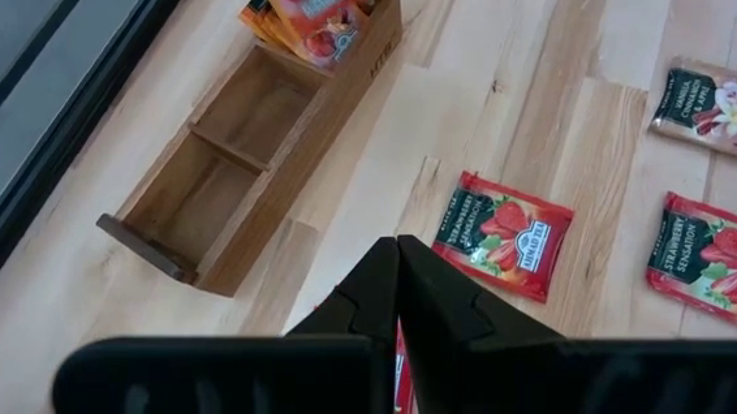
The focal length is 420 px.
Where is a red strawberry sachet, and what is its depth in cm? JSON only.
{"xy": [504, 227], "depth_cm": 27.4}
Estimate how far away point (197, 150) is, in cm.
29.8
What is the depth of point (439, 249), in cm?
27.7
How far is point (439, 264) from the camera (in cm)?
8.6
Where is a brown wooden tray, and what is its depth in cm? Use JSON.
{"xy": [197, 219], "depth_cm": 30.6}
